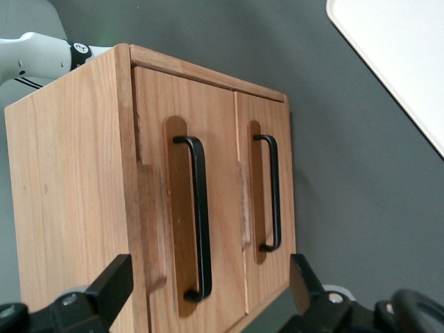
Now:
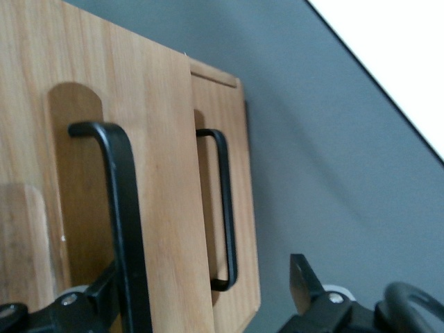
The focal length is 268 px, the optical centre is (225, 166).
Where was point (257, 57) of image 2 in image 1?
[302, 78]
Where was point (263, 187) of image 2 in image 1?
[303, 181]
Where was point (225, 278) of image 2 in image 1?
[271, 244]
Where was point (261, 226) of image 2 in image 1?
[299, 212]
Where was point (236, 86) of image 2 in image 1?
[283, 101]
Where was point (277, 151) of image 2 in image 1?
[314, 152]
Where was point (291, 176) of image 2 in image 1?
[325, 173]
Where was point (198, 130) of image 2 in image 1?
[255, 135]
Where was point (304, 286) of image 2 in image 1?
on the gripper
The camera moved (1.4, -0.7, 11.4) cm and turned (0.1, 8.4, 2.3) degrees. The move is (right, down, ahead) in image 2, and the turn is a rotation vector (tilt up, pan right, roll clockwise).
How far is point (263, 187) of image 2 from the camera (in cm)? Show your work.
Same point in image 1: (303, 181)
Lens distortion: small
Without the rotation = (303, 181) rotated by (-0.1, -8.4, -2.3) degrees = (262, 179)
Shift in y = 179 - 187 = -8 px, too small to triangulate
Depth ~ 39.5 cm
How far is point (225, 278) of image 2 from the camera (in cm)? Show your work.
Same point in image 1: (271, 244)
Lens distortion: small
Without the rotation = (271, 244) rotated by (-0.1, -8.4, -2.3) degrees = (234, 242)
Shift in y = 242 - 278 = -36 px
Pixels from centre = 242 - 166 = 76 px
Depth = (focal length * move down - pixels from centre * move ahead) / shift = (268 * (-0.7) - 76 * 11.4) / (-36) = (-187.6 - 866.4) / (-36) = -1054 / (-36) = 29.3 cm
